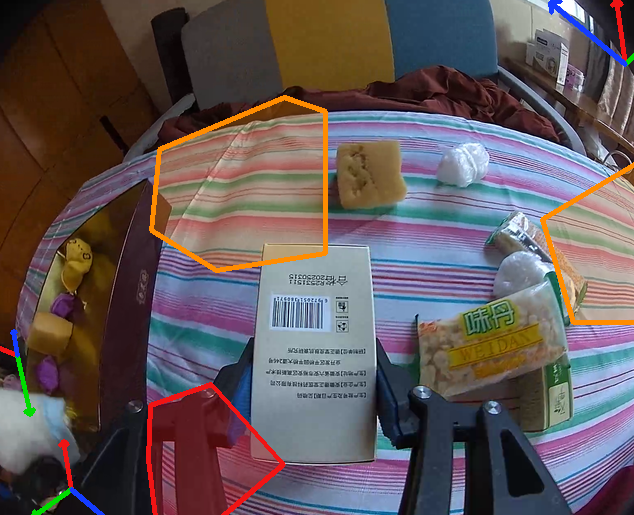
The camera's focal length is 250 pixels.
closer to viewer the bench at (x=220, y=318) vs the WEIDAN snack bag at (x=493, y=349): the WEIDAN snack bag
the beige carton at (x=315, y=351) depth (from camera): 95 mm
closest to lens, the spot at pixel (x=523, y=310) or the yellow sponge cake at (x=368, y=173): the spot at pixel (x=523, y=310)
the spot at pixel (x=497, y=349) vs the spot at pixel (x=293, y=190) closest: the spot at pixel (x=497, y=349)
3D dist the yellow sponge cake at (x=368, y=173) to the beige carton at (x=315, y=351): 160 mm
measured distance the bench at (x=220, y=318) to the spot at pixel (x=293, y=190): 142 mm
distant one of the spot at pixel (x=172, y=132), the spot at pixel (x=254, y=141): the spot at pixel (x=172, y=132)
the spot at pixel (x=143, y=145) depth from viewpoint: 599 mm
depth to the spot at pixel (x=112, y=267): 254 mm
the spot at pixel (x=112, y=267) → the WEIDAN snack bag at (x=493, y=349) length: 400 mm
